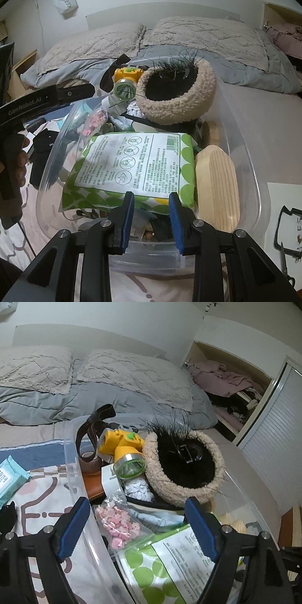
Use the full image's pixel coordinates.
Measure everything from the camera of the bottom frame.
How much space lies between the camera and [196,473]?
0.739 ft

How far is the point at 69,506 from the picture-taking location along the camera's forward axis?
0.916 feet

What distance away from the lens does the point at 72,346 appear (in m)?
0.640

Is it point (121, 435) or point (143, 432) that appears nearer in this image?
point (121, 435)

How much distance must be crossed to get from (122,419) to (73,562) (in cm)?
29.0

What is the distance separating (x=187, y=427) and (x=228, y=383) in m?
0.955

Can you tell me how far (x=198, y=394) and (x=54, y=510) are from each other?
97.7cm

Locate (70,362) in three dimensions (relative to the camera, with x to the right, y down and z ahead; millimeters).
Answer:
(-352, -421, 509)

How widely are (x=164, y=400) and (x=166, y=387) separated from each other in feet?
0.262

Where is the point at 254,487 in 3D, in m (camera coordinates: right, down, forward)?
(0.600, 0.184, 0.675)

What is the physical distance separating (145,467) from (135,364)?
0.675 metres

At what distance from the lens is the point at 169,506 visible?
0.213 metres

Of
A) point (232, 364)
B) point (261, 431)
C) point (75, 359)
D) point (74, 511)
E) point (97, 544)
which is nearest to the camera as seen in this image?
point (74, 511)

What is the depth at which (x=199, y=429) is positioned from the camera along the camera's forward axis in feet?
2.992

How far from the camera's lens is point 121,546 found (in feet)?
0.446

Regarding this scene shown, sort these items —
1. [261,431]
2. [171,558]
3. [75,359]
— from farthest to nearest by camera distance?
[261,431], [75,359], [171,558]

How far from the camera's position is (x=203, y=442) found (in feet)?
0.849

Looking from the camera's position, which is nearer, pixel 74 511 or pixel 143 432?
pixel 74 511

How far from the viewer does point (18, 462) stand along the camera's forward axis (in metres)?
0.278

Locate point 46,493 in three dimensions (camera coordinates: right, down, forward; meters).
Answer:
(-0.237, 0.090, 0.267)

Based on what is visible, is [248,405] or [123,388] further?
[248,405]

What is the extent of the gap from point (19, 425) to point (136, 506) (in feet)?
1.743

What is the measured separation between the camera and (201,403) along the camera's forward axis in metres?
0.891
